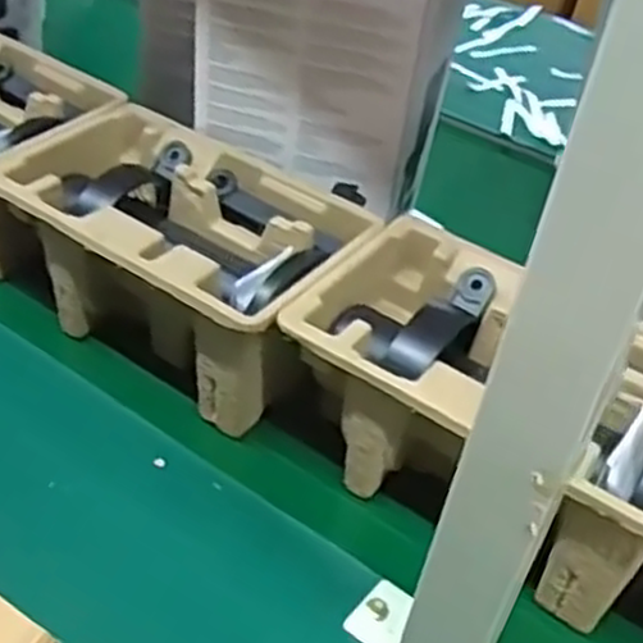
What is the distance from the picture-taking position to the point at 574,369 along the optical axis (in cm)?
32.4

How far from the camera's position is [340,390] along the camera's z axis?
52.6 centimetres

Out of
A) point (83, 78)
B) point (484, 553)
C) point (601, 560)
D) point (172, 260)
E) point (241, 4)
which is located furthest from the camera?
point (83, 78)

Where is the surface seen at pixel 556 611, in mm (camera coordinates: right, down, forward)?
(125, 155, 506)

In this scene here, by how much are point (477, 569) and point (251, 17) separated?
1.219 ft

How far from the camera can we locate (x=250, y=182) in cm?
61.9

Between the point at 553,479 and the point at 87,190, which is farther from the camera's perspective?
the point at 87,190

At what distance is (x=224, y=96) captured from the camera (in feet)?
2.075

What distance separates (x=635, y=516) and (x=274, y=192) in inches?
11.84

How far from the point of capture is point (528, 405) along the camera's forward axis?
0.342 meters

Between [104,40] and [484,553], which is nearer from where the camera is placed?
[484,553]

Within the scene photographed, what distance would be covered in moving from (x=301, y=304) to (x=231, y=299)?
0.159 feet

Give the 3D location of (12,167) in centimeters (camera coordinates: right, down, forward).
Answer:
(-19.9, -9.9, 58.7)

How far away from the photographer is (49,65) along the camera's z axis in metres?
0.699

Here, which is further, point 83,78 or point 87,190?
point 83,78

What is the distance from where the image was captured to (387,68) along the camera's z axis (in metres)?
0.593

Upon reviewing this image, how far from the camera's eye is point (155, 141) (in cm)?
63.5

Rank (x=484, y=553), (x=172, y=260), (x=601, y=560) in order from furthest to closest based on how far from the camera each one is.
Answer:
(x=172, y=260)
(x=601, y=560)
(x=484, y=553)

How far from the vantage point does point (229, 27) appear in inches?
23.67

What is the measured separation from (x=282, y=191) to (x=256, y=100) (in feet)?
0.231

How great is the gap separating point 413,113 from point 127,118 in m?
0.201

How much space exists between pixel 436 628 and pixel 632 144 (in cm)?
24.7

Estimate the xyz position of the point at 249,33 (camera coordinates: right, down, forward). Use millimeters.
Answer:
(-47, -186, 602)
